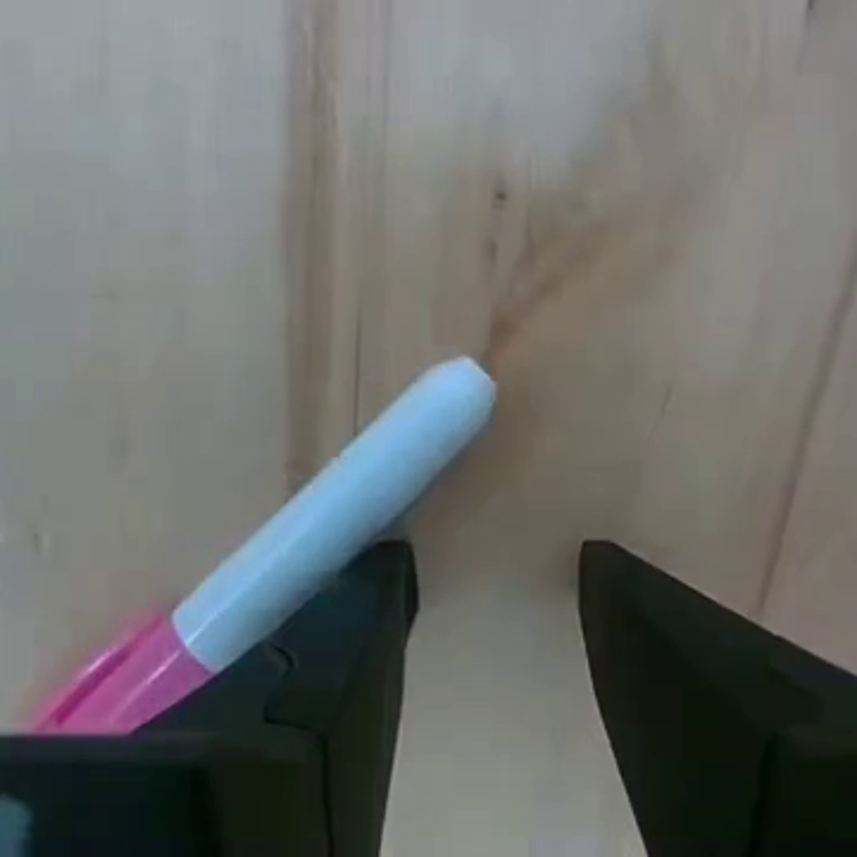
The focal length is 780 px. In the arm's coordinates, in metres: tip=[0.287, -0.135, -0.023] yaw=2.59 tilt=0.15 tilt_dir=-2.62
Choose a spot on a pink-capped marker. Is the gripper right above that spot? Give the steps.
Pink-capped marker: pixel (163, 662)
Going straight down, the gripper lands at: (491, 562)
Gap right in the image ≈ -0.042 m
Gap up in the image ≈ -0.006 m
Image right, in the arm's axes = (cos(yaw), sin(yaw)) = (cos(2.59), sin(2.59)) = (-0.852, 0.524)
Image up, in the arm's axes = (-sin(yaw), cos(yaw)) = (-0.524, -0.852)
Move = gap right * image right + gap up * image up = -0.042 * (-0.852, 0.524) + (-0.006) * (-0.524, -0.852) = (0.039, -0.017) m
Target = tip + move = (0.287, -0.135) + (0.039, -0.017) = (0.326, -0.152) m
Distance to move = sqrt(0.039^2 + (-0.017)^2) = 0.043 m
Lined up (within 0.02 m)? 0.043 >= 0.02, so no
